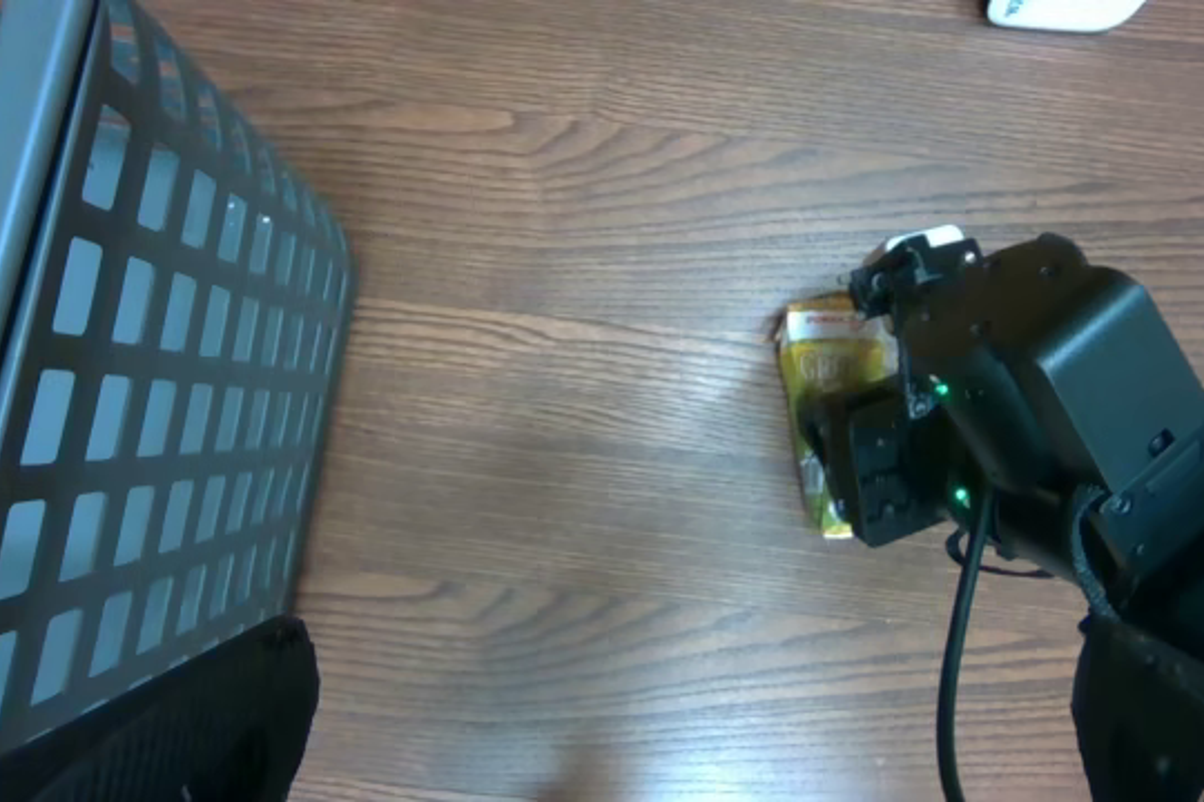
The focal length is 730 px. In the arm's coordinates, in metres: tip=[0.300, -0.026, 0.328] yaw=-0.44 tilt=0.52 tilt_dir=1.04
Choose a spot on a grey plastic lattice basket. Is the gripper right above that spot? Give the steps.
Grey plastic lattice basket: at (161, 281)
Where the gripper would land: (649, 495)
Error right in the picture ≈ -0.159 m
Error up in the picture ≈ 0.080 m
Picture right, in the arm's axes = (cos(yaw), sin(yaw)) = (cos(-0.44), sin(-0.44)) = (0.905, -0.426)
Picture up, in the arm's axes = (-sin(yaw), cos(yaw)) = (0.426, 0.905)
Move = error right × picture right + error up × picture up = -0.159 × (0.905, -0.426) + 0.080 × (0.426, 0.905) = (-0.110, 0.140) m
New position = tip + move = (0.300, -0.026) + (-0.110, 0.140) = (0.190, 0.114) m
Length of the move = √((-0.110)² + 0.140²) = 0.178 m
Lined up (within 0.02 m)? 0.178 ≥ 0.02, so no
